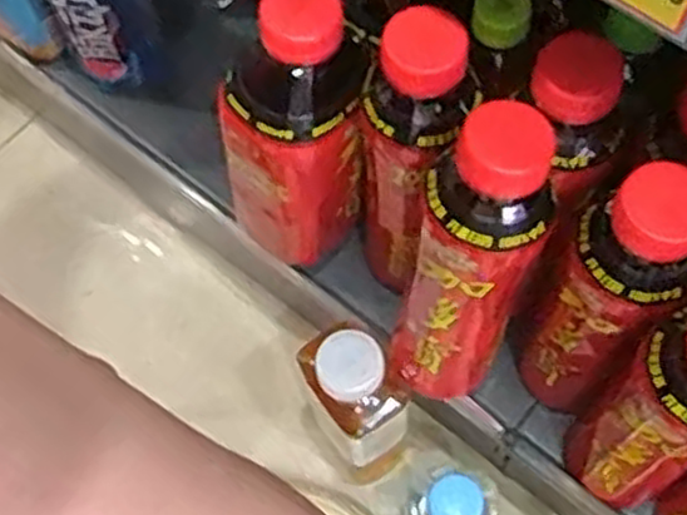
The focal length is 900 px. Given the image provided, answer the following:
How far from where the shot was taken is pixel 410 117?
432 millimetres

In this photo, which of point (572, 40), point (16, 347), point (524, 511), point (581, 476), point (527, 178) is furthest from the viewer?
point (524, 511)

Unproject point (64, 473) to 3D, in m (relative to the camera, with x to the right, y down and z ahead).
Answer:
(-0.065, 0.050, 0.213)

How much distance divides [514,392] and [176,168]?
0.284m

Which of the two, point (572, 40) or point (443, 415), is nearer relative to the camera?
point (572, 40)

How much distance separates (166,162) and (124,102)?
77 mm

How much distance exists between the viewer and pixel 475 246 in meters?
0.395

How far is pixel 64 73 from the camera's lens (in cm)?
69.2

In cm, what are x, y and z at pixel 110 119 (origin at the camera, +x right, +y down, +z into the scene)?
(-17.2, -10.2, 67.1)

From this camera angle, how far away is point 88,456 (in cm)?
21.8

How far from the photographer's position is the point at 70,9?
0.599 m

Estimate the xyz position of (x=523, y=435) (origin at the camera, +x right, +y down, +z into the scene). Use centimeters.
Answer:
(11.2, 11.1, 55.3)

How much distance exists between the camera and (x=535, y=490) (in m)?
0.662

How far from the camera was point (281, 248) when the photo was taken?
0.584m

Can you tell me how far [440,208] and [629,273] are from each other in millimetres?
87

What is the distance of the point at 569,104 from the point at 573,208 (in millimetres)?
73

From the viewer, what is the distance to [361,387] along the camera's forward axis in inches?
20.95

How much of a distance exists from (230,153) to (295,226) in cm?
6.3

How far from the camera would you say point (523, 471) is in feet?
2.184

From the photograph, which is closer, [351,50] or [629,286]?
[629,286]

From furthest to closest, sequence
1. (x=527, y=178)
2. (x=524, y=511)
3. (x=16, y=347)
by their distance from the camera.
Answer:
(x=524, y=511), (x=527, y=178), (x=16, y=347)
